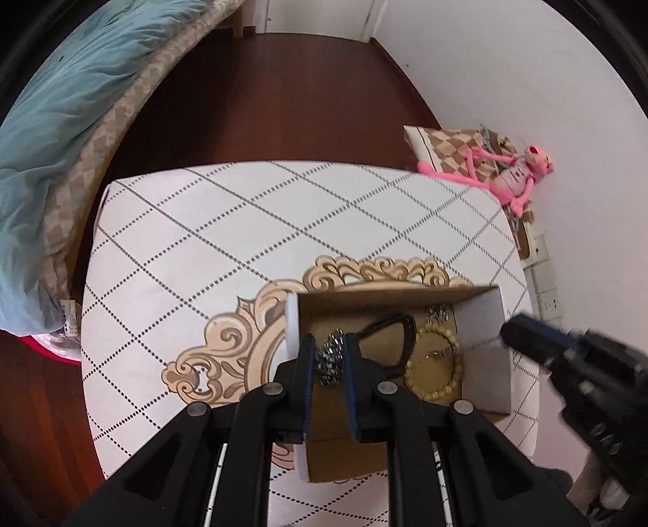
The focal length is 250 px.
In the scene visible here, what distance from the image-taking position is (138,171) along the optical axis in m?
0.682

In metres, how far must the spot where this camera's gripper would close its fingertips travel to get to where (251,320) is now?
0.095

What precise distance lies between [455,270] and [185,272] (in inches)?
11.12

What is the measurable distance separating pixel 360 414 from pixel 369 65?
189.8 centimetres

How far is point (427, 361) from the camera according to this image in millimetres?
218

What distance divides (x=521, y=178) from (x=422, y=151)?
32.4 centimetres

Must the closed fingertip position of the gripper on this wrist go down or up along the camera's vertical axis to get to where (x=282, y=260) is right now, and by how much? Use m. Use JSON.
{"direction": "up", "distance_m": 0.049}

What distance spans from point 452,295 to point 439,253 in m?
0.084

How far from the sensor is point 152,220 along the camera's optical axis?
208 mm

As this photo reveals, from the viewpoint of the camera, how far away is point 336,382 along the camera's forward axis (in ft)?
0.639

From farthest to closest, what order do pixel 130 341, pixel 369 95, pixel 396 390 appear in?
1. pixel 369 95
2. pixel 130 341
3. pixel 396 390

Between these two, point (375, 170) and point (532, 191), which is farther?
point (532, 191)

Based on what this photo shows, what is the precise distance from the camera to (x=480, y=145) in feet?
2.128

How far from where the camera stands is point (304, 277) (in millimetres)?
222

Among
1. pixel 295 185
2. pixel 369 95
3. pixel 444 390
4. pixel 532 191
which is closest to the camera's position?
pixel 444 390

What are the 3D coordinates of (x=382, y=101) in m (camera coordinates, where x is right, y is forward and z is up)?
(0.301, 1.067, 0.930)

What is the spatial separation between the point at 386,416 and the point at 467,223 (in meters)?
0.297

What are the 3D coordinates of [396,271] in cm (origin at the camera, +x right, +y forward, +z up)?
(7.1, 24.2, 0.4)

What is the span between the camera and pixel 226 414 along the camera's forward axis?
6.8 centimetres

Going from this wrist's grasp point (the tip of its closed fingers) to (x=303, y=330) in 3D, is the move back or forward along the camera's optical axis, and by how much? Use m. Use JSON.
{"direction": "forward", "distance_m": 0.074}

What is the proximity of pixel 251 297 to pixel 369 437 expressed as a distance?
0.164 meters

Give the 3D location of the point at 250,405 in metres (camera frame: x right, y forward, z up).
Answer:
(-0.024, 0.070, -0.042)

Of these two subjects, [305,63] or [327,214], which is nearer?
[327,214]

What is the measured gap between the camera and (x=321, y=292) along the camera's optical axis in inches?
5.83

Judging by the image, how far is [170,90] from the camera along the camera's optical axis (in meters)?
0.840

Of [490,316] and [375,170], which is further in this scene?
[375,170]

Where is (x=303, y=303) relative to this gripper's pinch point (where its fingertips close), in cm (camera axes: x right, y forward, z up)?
(-1.5, 3.5, 1.7)
